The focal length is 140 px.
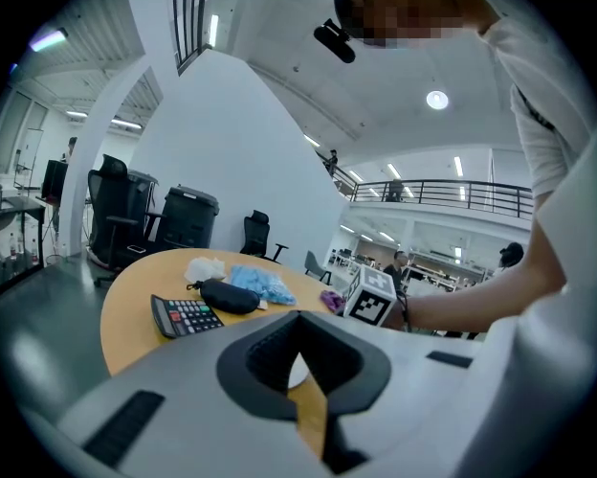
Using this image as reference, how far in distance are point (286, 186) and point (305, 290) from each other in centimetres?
220.0

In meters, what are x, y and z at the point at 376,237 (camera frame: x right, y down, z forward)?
(2.887, -0.074, 4.955)

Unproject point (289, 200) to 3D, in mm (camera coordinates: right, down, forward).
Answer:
(-170, -713, 2629)

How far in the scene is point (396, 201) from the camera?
366.4 centimetres

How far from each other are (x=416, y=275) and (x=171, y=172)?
5.547 m

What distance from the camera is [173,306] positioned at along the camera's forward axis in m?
0.237

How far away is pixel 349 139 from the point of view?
4093mm

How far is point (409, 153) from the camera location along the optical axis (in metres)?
3.243

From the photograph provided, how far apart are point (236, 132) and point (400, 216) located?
4119mm

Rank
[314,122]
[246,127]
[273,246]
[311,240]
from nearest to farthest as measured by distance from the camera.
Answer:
[246,127] < [273,246] < [311,240] < [314,122]

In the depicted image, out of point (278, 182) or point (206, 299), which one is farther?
point (278, 182)

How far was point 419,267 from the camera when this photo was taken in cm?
333.2

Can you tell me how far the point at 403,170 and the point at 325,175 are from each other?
2.974 meters

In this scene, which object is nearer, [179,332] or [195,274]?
[179,332]

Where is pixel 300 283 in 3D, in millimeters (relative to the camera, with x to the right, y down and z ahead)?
(13, 252, 804)

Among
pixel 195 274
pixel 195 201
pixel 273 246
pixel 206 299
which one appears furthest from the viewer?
pixel 273 246

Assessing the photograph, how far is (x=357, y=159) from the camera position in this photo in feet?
14.067

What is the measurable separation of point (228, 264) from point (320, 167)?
113.51 inches

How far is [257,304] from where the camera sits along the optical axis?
37.1 centimetres

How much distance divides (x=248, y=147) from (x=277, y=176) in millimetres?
688

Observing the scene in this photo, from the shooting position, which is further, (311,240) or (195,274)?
(311,240)

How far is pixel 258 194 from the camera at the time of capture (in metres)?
2.254

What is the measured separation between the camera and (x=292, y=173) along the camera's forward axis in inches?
99.45
